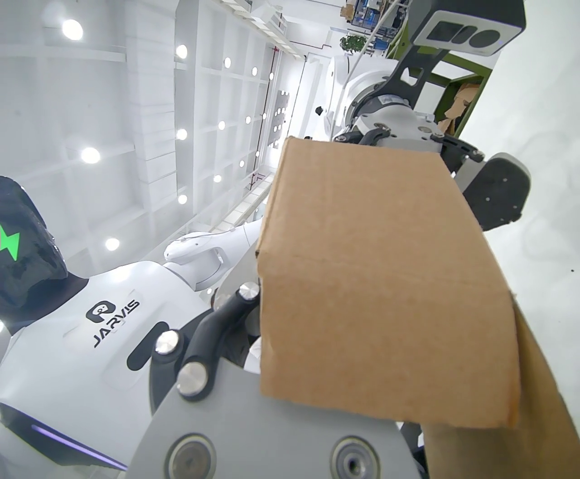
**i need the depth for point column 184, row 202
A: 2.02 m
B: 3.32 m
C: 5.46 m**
C

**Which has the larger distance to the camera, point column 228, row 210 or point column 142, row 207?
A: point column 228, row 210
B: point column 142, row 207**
A

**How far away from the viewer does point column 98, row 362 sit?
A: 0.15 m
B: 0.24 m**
B

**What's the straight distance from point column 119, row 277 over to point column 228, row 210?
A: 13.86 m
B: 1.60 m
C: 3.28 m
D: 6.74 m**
D

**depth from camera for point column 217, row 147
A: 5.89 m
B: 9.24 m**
A

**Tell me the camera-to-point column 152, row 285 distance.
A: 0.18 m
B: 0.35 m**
B

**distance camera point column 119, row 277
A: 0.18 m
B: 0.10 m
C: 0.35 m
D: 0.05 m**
C

